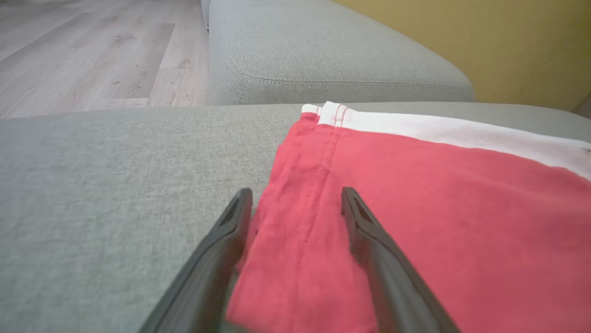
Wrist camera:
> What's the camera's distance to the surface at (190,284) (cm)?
6.1
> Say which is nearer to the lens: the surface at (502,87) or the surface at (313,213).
surface at (313,213)
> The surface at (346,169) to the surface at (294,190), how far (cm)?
3.6
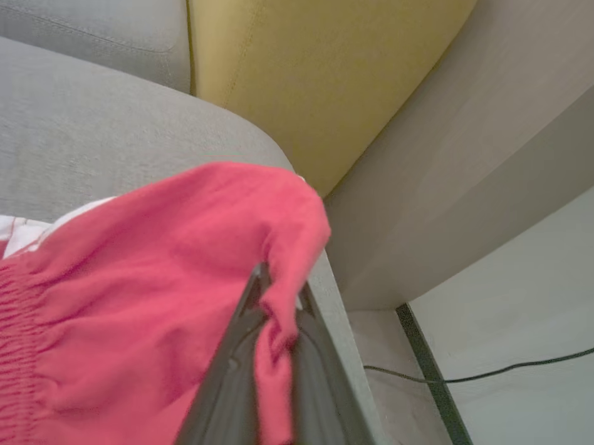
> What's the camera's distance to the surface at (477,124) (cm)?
47.4
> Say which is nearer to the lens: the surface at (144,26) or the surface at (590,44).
surface at (590,44)
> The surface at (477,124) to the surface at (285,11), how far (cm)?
30.8
